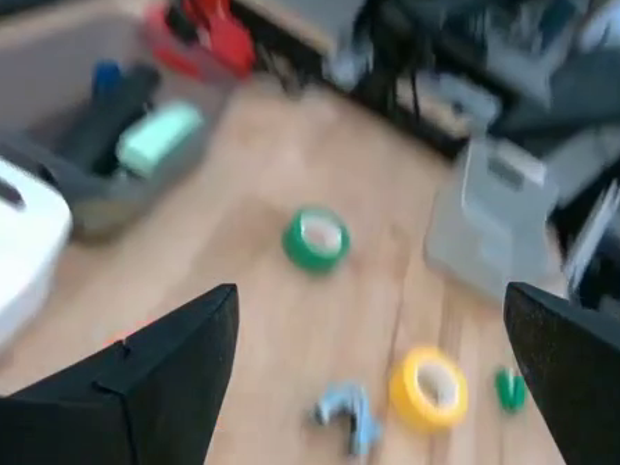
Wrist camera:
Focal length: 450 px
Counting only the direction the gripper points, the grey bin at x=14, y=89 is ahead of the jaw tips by 26.0cm.
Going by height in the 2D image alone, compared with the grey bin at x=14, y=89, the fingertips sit lower.
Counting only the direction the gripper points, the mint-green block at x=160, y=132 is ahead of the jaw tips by 27.7cm.
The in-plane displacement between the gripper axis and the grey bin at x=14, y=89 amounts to 25.4cm to the left and 3.3cm up.
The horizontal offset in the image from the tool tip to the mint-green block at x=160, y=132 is 15.0cm to the left.
